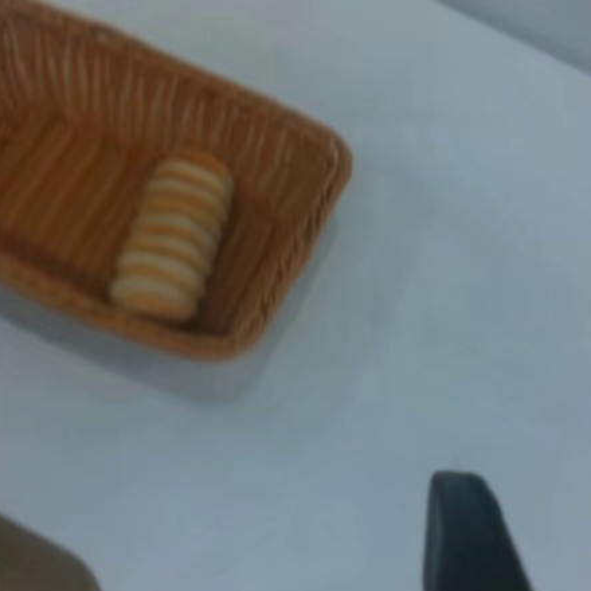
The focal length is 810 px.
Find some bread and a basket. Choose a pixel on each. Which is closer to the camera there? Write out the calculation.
Bread: pixel (167, 254), depth: about 54.2 cm
Basket: pixel (12, 152), depth: about 62.6 cm
Comparison: 54.2 < 62.6
Answer: bread
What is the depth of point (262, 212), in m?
0.63
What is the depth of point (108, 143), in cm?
63.9
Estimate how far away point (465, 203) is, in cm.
66.0
